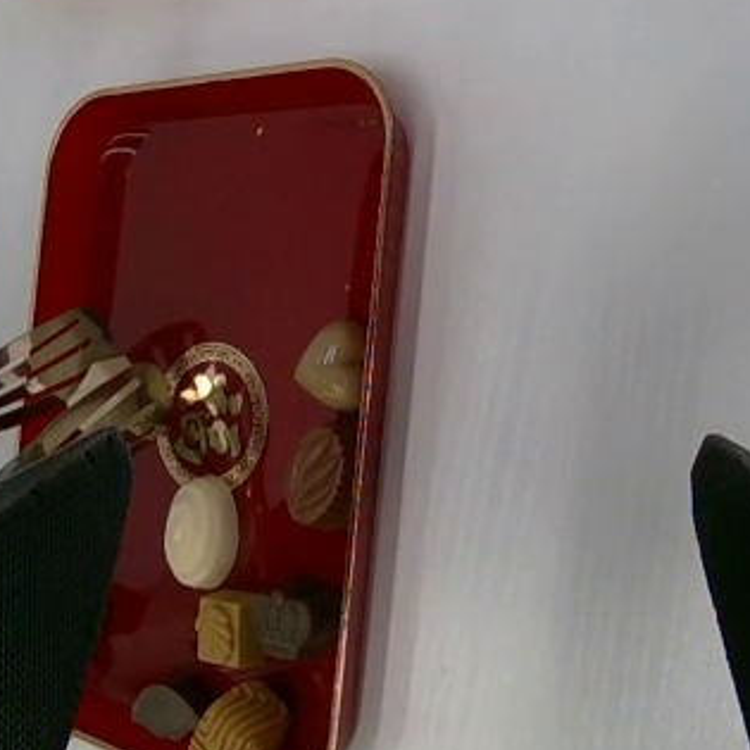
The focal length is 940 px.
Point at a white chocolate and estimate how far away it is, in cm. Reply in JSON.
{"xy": [201, 541], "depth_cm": 31.8}
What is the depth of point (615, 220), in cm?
26.2
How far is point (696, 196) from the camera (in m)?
0.25
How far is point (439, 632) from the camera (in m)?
0.28
